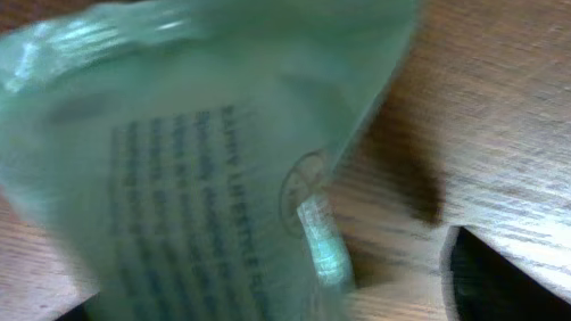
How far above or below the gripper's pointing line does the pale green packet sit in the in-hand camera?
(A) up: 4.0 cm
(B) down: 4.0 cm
A
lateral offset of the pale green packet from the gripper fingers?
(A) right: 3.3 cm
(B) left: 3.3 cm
B
